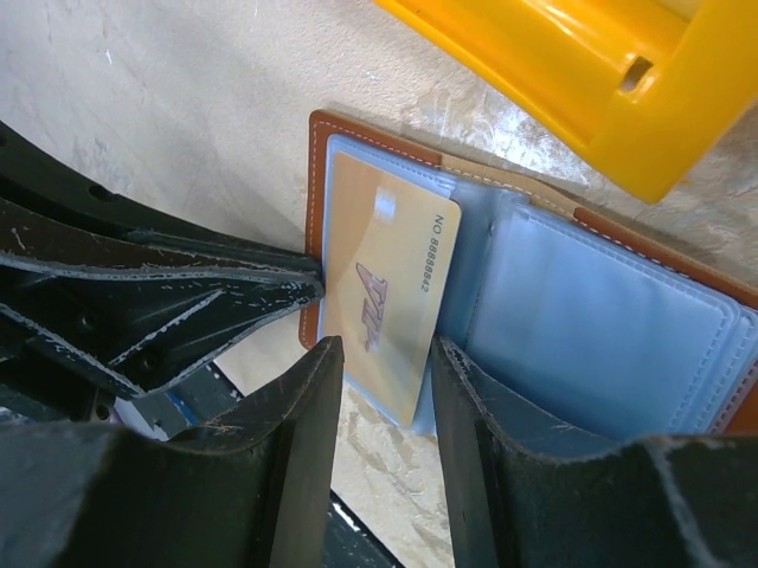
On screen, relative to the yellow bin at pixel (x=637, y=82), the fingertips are lower.
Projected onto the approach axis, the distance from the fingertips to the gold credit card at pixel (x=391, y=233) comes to 0.025 m.
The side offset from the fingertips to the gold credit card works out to 0.002 m right.
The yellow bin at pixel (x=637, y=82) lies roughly 0.103 m from the fingertips.
